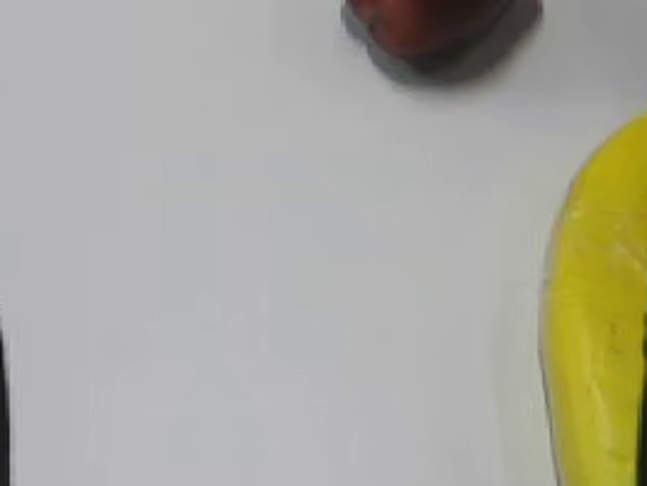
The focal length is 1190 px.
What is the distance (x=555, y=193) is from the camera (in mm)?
444

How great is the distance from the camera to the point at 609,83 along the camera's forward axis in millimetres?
476

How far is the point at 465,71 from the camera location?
48.1cm

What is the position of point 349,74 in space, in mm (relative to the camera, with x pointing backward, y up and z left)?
(-482, 69, -11)

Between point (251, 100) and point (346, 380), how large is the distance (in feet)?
0.43

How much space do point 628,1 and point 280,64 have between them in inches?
5.97

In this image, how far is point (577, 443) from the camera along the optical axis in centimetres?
35.3

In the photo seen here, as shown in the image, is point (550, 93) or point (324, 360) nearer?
point (324, 360)

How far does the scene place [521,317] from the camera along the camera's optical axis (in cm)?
41.5

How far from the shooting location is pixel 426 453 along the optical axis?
15.23 inches

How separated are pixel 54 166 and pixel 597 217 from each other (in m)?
0.20

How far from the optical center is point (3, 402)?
12.2 cm

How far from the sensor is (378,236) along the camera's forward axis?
43.5cm

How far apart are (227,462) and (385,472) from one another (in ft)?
0.16

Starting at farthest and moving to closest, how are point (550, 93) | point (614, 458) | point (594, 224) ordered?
point (550, 93) → point (594, 224) → point (614, 458)

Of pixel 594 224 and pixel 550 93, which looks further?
pixel 550 93

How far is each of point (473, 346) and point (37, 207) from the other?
0.550ft

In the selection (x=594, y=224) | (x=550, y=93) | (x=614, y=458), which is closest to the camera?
(x=614, y=458)

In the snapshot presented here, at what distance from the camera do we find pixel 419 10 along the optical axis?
0.45 metres

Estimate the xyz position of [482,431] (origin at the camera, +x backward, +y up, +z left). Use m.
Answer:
(-0.391, -0.059, -0.050)

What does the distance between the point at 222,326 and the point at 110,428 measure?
0.164 feet

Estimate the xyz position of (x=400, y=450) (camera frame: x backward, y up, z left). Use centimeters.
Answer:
(-38.8, -6.4, -2.4)

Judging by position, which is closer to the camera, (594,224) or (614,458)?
(614,458)
